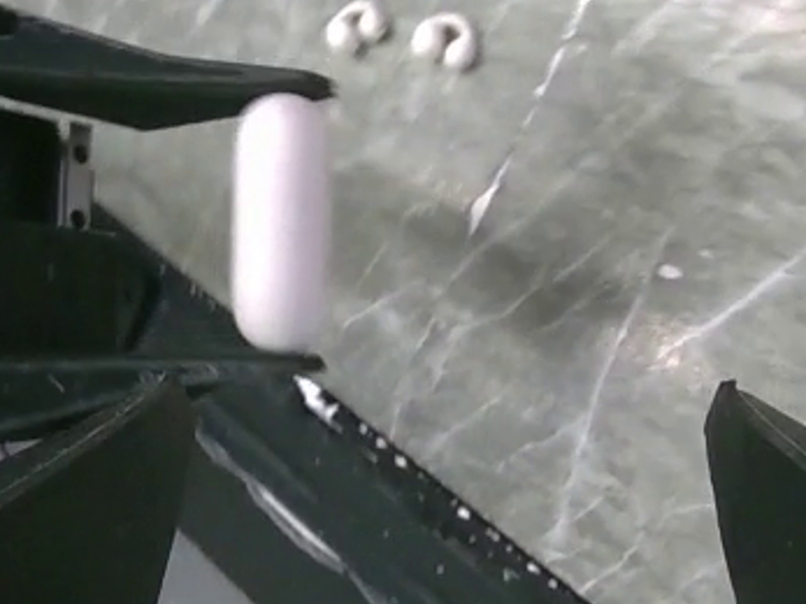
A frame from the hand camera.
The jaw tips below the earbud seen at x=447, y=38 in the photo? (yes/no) Yes.
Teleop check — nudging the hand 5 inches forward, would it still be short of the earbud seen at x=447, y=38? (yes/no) Yes.
